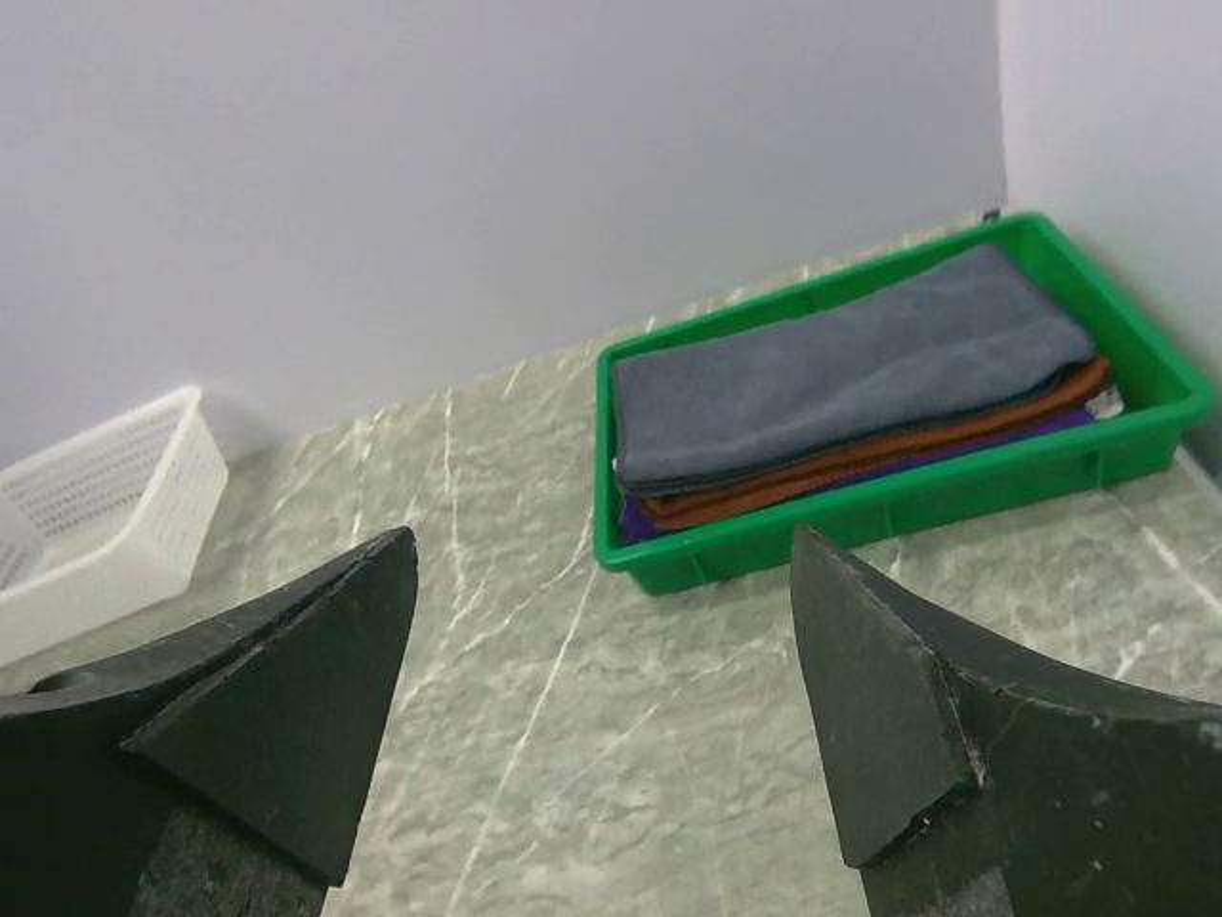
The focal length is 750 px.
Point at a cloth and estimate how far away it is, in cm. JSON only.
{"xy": [965, 335], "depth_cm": 49.1}
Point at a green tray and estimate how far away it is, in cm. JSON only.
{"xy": [1169, 396], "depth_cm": 42.8}
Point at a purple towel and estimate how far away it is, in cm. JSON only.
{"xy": [638, 530], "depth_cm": 49.8}
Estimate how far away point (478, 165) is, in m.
0.684
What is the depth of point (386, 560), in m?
0.130
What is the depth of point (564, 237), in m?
0.734
